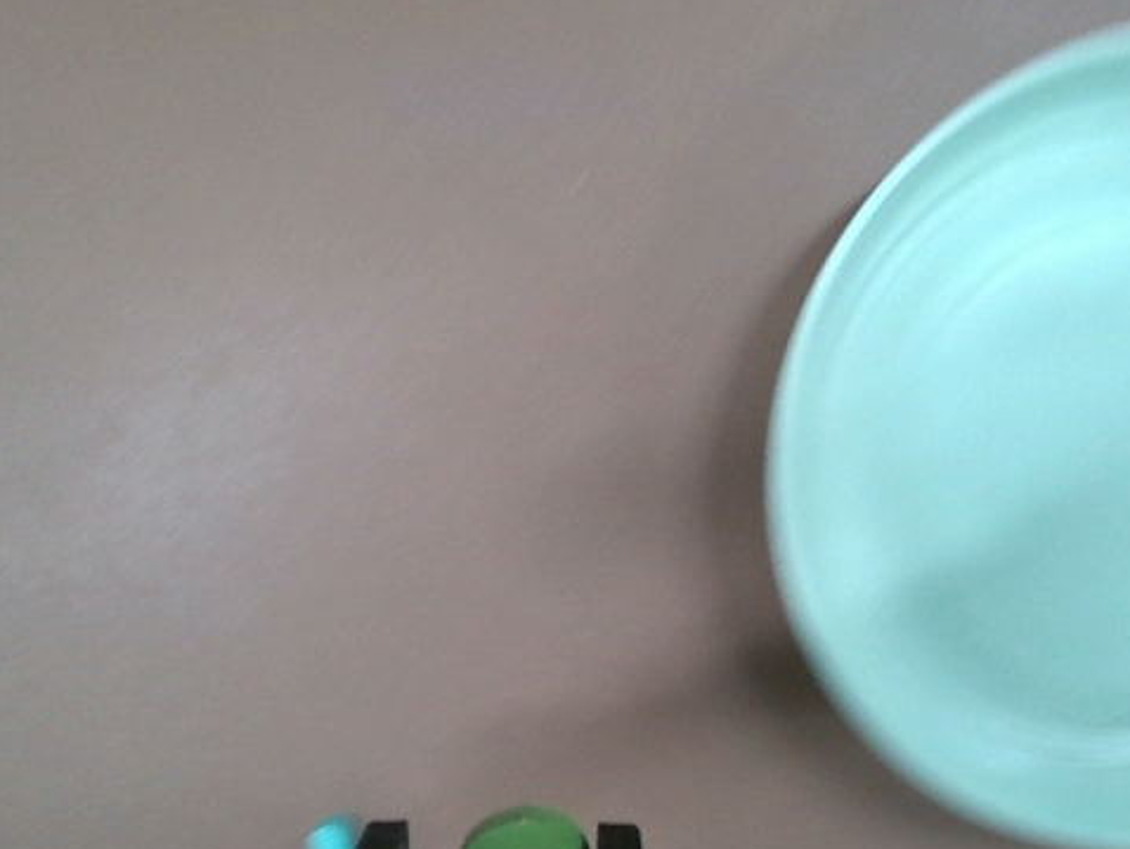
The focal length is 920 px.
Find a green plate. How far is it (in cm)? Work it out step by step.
Location: (1057, 426)
Endpoints: (1041, 57), (1041, 840)
Size in the image = 840 − 57 = 783 px
Real size ≈ 19.2 cm
Depth = focal length × real size ÷ size in the image = 920 × 19.2 ÷ 783 = 22.6 cm
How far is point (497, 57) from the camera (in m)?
0.23
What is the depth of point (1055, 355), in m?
0.24
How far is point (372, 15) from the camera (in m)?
0.23
